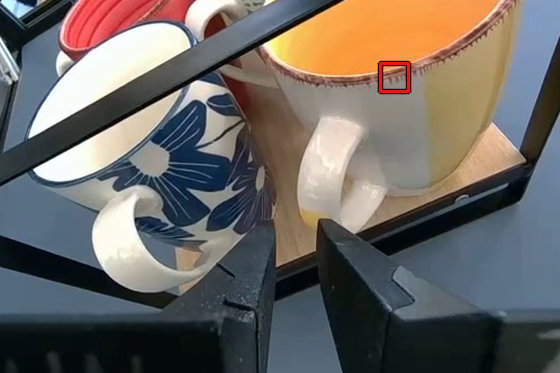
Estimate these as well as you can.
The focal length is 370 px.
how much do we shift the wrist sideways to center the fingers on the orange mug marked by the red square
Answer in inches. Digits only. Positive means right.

1.3

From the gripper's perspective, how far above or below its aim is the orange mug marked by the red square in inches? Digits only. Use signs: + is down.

-1.7

